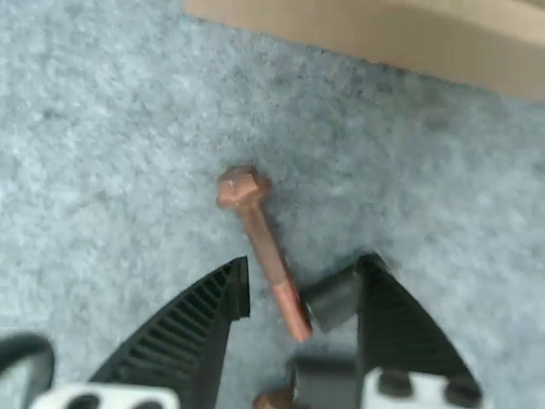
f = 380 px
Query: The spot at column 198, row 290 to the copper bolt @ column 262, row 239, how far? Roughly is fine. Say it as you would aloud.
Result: four centimetres
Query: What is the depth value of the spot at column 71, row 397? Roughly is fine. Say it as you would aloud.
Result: seven centimetres
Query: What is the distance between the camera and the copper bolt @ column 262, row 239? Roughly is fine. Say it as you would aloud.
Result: fourteen centimetres
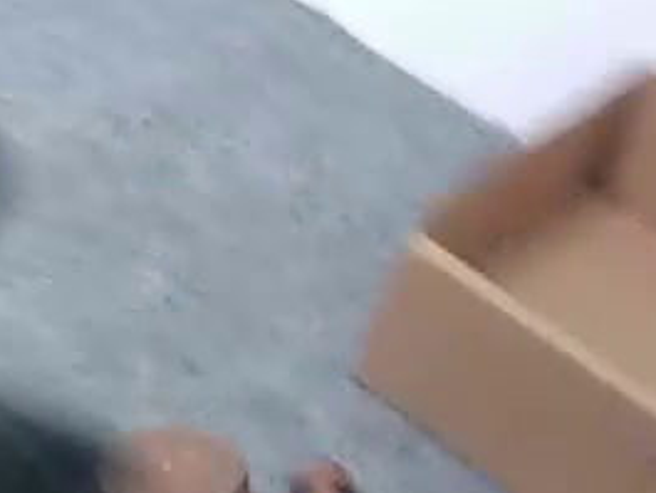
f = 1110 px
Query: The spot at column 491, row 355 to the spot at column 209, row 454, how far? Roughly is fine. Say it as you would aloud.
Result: twenty-six centimetres
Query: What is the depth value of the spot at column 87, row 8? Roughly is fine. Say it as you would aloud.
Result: fifty-three centimetres
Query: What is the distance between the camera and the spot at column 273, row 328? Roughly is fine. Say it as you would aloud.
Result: forty-one centimetres
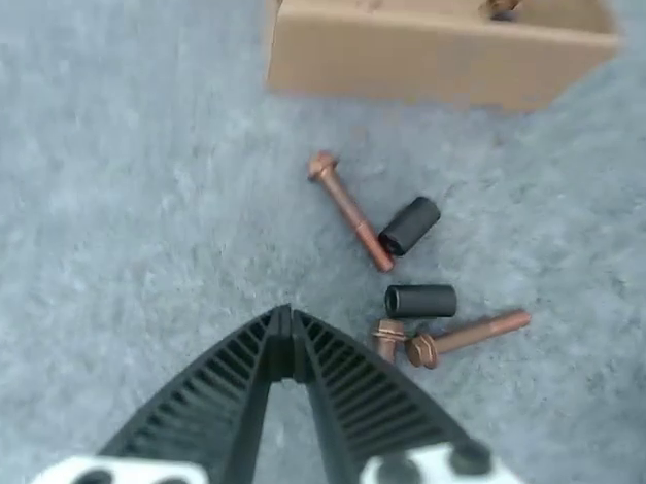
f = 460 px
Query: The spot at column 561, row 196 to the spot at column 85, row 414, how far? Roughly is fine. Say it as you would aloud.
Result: thirty centimetres
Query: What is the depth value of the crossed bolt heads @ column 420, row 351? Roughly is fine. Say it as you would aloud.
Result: twenty-four centimetres
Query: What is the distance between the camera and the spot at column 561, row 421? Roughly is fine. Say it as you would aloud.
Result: twenty-six centimetres
